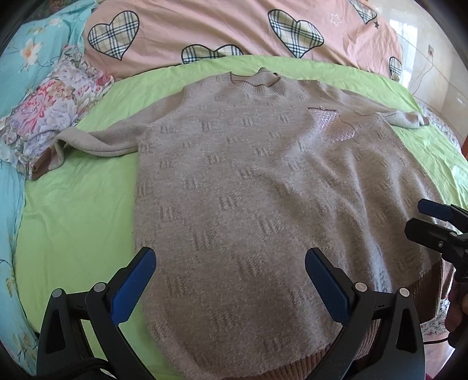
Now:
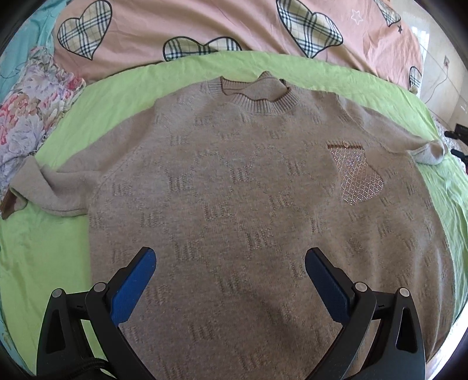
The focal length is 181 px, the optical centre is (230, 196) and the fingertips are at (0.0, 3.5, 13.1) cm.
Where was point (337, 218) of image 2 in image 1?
[319, 148]
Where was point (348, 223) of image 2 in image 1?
[328, 151]
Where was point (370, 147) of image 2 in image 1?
[344, 111]
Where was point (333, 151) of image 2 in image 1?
[312, 111]
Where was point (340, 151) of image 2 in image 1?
[318, 111]
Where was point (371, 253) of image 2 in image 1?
[349, 165]
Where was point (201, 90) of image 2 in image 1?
[217, 80]
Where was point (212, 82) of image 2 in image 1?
[224, 75]
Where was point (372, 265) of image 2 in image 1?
[351, 172]
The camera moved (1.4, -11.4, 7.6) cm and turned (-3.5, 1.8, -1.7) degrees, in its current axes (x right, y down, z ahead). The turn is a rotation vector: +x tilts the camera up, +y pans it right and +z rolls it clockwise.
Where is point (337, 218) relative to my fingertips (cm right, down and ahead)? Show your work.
In image 1: (319, 148)
Lens distortion: too large to triangulate
Depth ≈ 17.2 cm
Right of the camera ≈ 11.8 cm
Down from the camera ≈ 2.4 cm
From the fingertips = (right, down, depth) − fingertips = (11.8, 2.4, 17.2) − (0.0, 3.5, 13.1) = (11.8, -1.1, 4.1) cm
Between the fingers? no
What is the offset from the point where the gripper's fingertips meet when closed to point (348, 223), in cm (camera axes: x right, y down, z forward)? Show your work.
In image 1: (328, 151)
Lens distortion: too large to triangulate
Depth ≈ 17.0 cm
Right of the camera ≈ 13.2 cm
Down from the camera ≈ 3.0 cm
From the fingertips = (right, down, depth) − fingertips = (13.2, 3.0, 17.0) − (0.0, 3.5, 13.1) = (13.2, -0.5, 3.9) cm
Between the fingers? no
